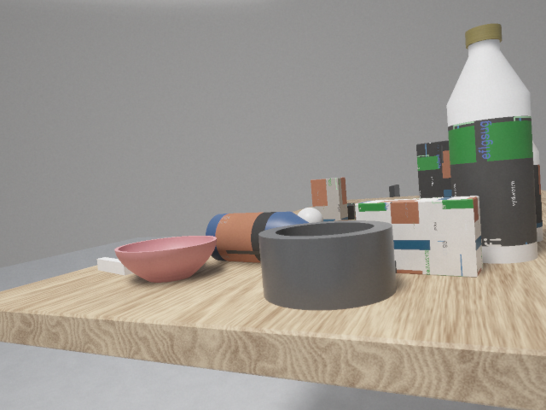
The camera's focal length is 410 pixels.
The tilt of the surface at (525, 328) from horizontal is 0 degrees.
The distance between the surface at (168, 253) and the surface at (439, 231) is 0.23 m.
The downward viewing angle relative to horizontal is 3 degrees.
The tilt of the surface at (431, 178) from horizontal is 90 degrees.
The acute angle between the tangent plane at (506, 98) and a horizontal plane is 90 degrees.
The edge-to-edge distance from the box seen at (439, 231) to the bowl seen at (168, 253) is 0.14 m.
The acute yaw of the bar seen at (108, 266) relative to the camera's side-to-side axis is 43 degrees.
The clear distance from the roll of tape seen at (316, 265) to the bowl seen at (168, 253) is 0.08 m.
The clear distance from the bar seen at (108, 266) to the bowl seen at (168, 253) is 0.02 m.
